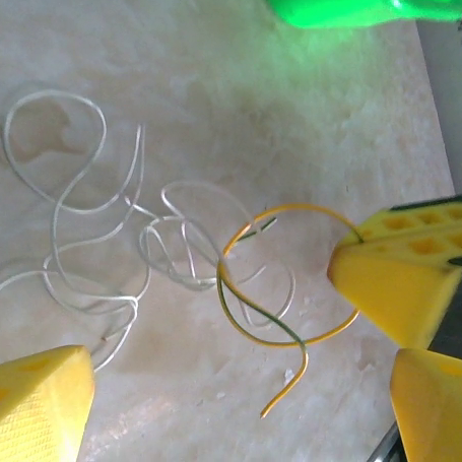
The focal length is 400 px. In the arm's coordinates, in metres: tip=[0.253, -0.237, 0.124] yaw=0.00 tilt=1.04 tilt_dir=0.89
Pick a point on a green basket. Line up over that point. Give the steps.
Green basket: at (310, 0)
Where the gripper would land: (52, 351)
Gap right in the image ≈ 0.134 m
Gap up in the image ≈ 0.245 m
Image right, in the arm's axes = (cos(yaw), sin(yaw)) = (cos(0.00), sin(0.00)) = (1.000, 0.000)
Image up, in the arm's axes = (-sin(yaw), cos(yaw)) = (0.000, 1.000)
Move = gap right × image right + gap up × image up = 0.134 × (1.000, 0.000) + 0.245 × (0.000, 1.000) = (0.134, 0.245) m
Target = tip + move = (0.253, -0.237) + (0.134, 0.245) = (0.387, 0.008) m
Distance to move = √(0.134² + 0.245²) = 0.279 m
Lined up to begin with (within 0.02 m)? 0.279 ≥ 0.02, so no
